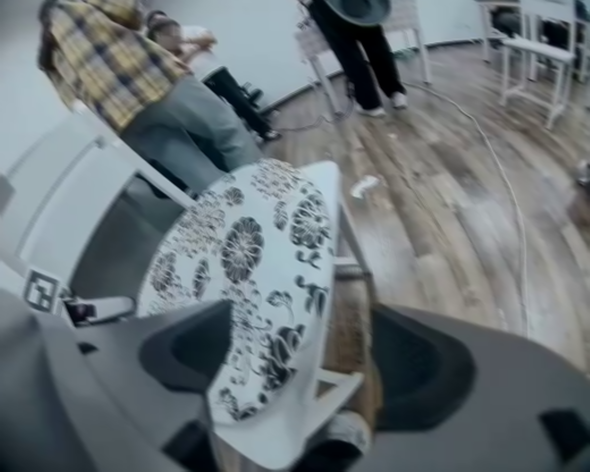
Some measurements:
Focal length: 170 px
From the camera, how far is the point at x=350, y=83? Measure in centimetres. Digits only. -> 82.0
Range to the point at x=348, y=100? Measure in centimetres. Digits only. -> 123.6
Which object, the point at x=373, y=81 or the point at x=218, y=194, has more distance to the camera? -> point at x=373, y=81
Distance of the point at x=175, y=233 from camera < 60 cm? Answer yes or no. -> Yes.
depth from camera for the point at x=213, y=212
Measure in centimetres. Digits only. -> 30.7
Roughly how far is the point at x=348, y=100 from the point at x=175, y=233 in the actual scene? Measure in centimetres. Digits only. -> 168.7
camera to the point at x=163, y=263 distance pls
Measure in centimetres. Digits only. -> 32.6
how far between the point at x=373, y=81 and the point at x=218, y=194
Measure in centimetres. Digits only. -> 117.6
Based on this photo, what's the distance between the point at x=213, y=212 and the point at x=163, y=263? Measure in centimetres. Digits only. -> 17.0
